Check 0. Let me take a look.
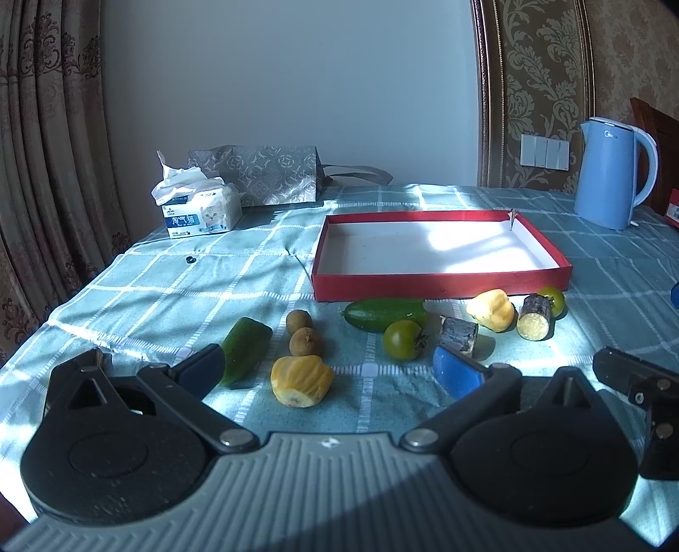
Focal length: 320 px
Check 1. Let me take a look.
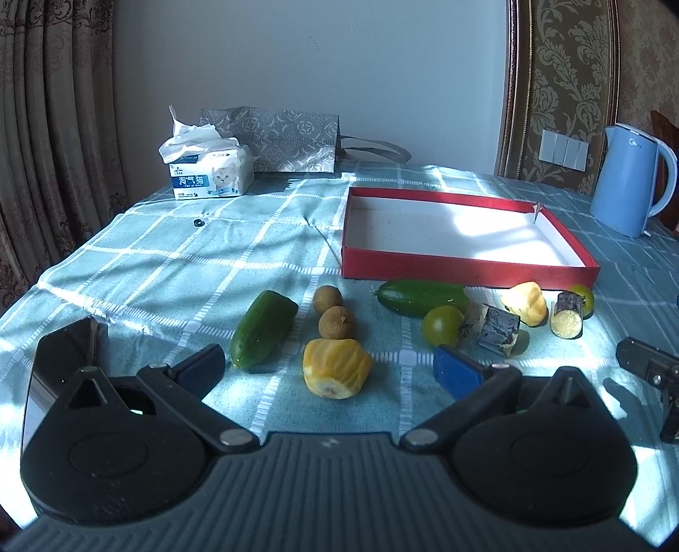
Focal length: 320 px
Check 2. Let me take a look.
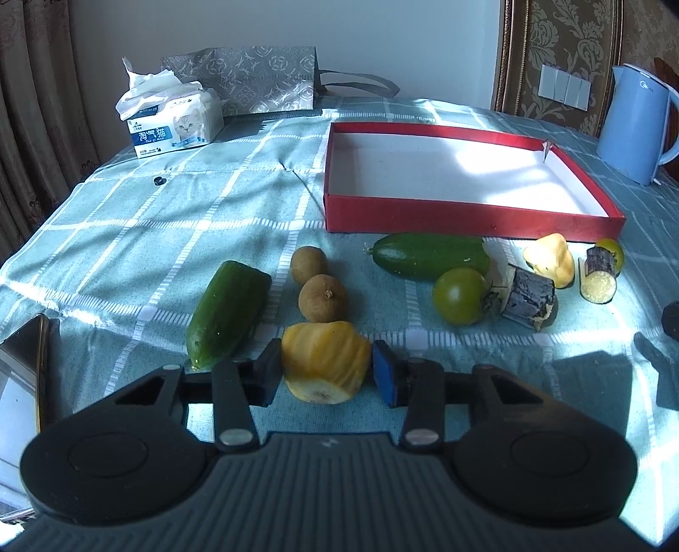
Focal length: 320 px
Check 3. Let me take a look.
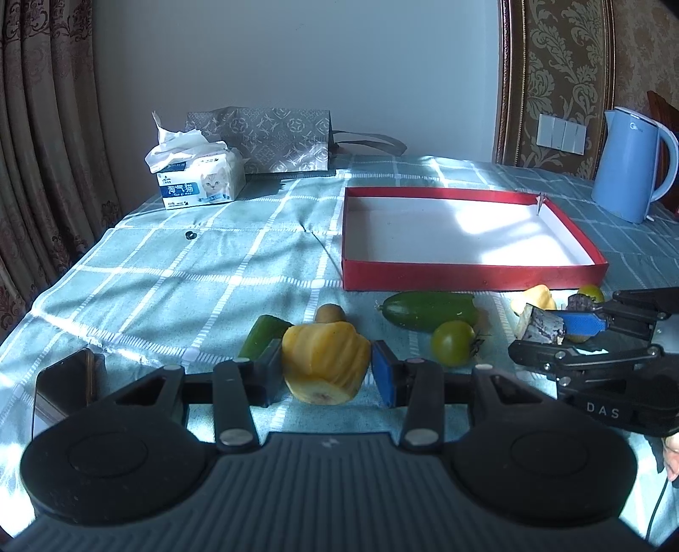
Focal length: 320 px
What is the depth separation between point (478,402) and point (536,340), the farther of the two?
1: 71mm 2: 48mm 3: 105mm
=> 3
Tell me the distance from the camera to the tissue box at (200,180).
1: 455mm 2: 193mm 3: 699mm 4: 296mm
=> 1
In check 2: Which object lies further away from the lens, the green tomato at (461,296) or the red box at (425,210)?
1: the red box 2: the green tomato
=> 1
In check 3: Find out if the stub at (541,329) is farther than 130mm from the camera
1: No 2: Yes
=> 2
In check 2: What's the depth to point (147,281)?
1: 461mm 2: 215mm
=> 2
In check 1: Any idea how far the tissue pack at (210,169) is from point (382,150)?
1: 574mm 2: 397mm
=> 2
